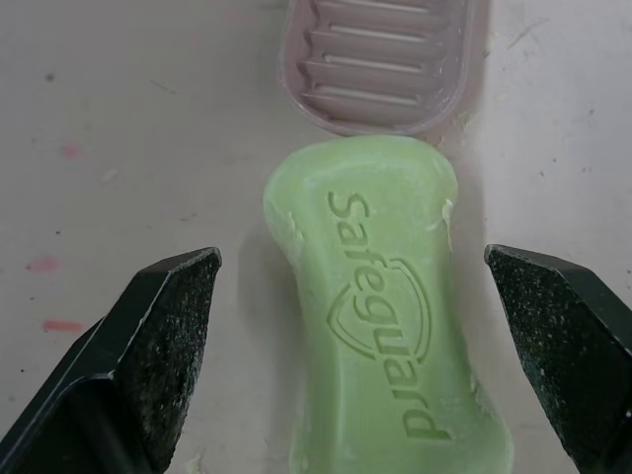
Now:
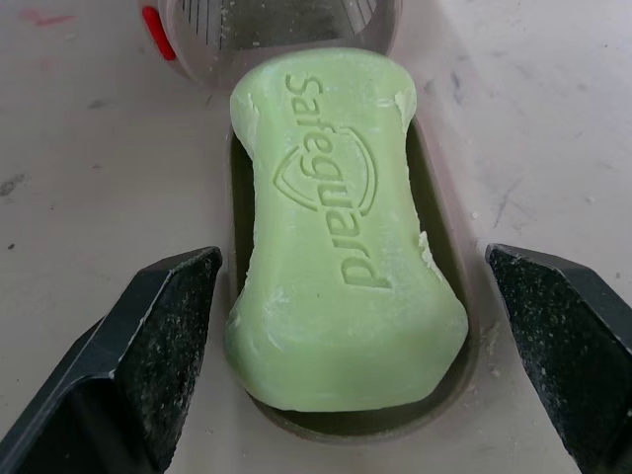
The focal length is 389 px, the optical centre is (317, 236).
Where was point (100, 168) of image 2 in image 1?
out of view
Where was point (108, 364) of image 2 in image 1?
on the gripper
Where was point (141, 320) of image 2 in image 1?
on the gripper
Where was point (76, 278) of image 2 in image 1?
out of view
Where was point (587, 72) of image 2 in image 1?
out of view
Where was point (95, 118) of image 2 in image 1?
out of view
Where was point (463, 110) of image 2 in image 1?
out of view
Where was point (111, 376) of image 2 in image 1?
on the gripper
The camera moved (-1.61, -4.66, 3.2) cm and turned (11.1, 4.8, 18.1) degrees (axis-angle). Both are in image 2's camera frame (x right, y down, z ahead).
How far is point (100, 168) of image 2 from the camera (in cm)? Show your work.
Match in image 1: out of view, so can't triangulate
Depth by eye ~ 12.2 cm
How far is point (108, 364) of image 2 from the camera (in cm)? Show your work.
Match in image 1: it moves with the camera, so can't triangulate
Depth by eye ~ 5.5 cm
